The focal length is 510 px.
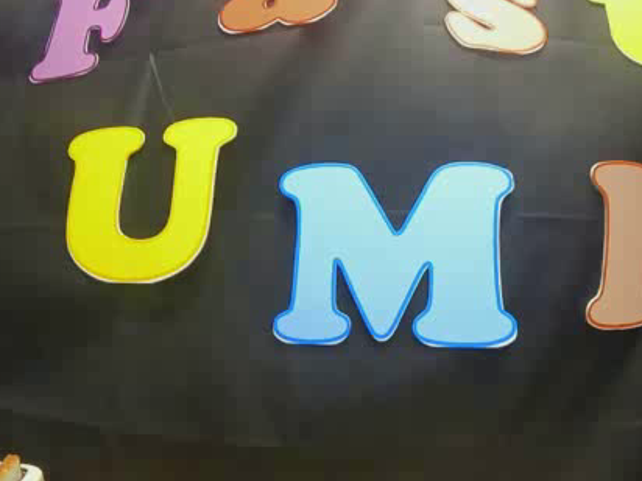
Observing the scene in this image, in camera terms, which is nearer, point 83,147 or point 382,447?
point 382,447

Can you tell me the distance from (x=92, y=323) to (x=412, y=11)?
0.837 m

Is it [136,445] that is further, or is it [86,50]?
[86,50]

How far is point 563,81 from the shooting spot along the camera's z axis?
77.6 centimetres

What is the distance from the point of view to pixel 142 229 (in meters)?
0.825

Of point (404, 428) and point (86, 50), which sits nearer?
point (404, 428)

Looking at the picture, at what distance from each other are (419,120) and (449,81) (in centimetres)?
10.1

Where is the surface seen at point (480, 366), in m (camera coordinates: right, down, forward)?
(0.237, 0.211, 0.709)

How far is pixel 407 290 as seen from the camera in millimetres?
742

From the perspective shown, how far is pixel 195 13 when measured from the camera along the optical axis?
90.0 centimetres

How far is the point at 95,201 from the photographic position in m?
0.847

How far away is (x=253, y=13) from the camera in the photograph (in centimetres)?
88.1

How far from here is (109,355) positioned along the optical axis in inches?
31.14

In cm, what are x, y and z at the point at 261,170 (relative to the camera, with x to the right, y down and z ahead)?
(-9.7, -13.1, 81.2)

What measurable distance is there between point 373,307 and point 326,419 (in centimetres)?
20.9

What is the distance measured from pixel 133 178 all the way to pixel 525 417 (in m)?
0.788

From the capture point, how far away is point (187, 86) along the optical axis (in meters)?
0.865

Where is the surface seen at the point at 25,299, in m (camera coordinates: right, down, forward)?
(-0.552, 0.103, 0.835)

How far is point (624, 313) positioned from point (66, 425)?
3.208 feet

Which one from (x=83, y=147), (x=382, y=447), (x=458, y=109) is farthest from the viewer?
(x=83, y=147)

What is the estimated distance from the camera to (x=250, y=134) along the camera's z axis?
2.714ft

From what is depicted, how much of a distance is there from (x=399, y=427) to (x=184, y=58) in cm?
82.4

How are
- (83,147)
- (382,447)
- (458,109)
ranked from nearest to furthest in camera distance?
(382,447)
(458,109)
(83,147)
